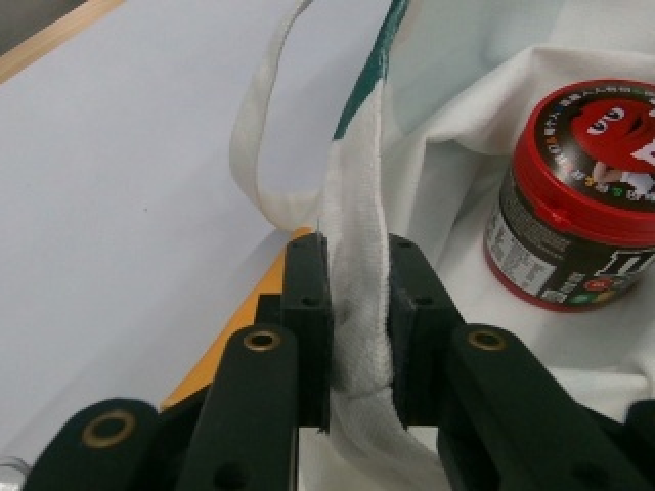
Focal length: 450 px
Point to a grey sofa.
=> I can't see the grey sofa here.
